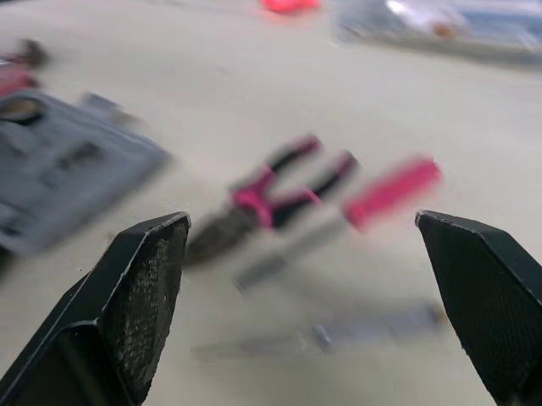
(1) When you look at this photo, can you tell me which of the two, pixel (438, 223) or pixel (274, 155), is positioned farther away from the camera that took it? Answer in a sentence.
Solution: Seen from the camera, of pixel (438, 223) and pixel (274, 155) the further one is pixel (274, 155).
(2) Can you tell how far pixel (120, 307) is from the camera? Answer in a sentence.
Solution: The distance between the lens and pixel (120, 307) is 2.4 inches.
(3) how far away is pixel (454, 236) from the camera in this shot
Answer in a sentence.
Solution: Pixel (454, 236) appears at a camera distance of 3.2 inches.
(4) Depth of pixel (22, 181) from the viewer? Answer in a sentence.
Solution: In this image, the depth of pixel (22, 181) is roughly 9.6 inches.
(5) Looking at this photo, what's the depth of pixel (158, 229)? Answer in a sentence.
Solution: Pixel (158, 229) has a depth from the camera of 3.1 inches.
(6) So how far is pixel (438, 223) from pixel (504, 243)? Answer in a sentence.
Solution: Measured in 3D, the distance from pixel (438, 223) to pixel (504, 243) is 0.8 inches.
(7) What's the z-distance of pixel (504, 243) from the camera? Answer in a sentence.
Solution: Seen from the camera, pixel (504, 243) lies at a depth of 2.8 inches.
